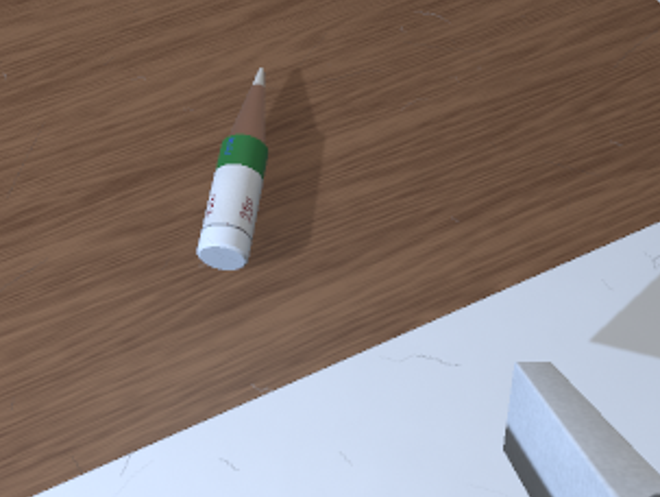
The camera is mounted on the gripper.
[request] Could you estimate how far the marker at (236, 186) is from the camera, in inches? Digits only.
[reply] 10.1
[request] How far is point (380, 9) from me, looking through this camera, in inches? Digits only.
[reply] 13.2
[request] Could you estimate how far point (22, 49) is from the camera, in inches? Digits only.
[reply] 12.1
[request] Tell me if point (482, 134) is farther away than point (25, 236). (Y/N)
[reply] Y.
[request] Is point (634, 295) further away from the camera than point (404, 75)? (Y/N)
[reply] N.
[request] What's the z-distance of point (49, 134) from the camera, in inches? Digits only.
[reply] 11.2
